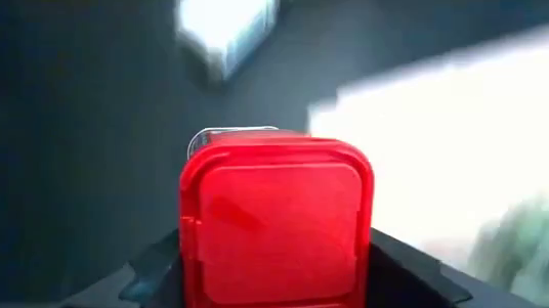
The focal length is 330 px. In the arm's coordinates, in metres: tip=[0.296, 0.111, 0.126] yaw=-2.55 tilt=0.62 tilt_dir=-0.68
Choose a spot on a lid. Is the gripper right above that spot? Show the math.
Lid: at (276, 151)
Going straight down, the gripper lands at: (270, 239)
Error right in the image ≈ 0.005 m
Error up in the image ≈ 0.017 m
Image right, in the arm's axes = (cos(yaw), sin(yaw)) = (cos(-2.55), sin(-2.55)) = (-0.830, -0.558)
Image up, in the arm's axes = (-sin(yaw), cos(yaw)) = (0.558, -0.830)
Move = error right × image right + error up × image up = 0.005 × (-0.830, -0.558) + 0.017 × (0.558, -0.830) = (0.005, -0.017) m
Target = tip + move = (0.296, 0.111) + (0.005, -0.017) = (0.301, 0.094) m
Distance to move = √(0.005² + (-0.017)²) = 0.018 m
Lined up (within 0.02 m)? 0.018 < 0.02, so yes
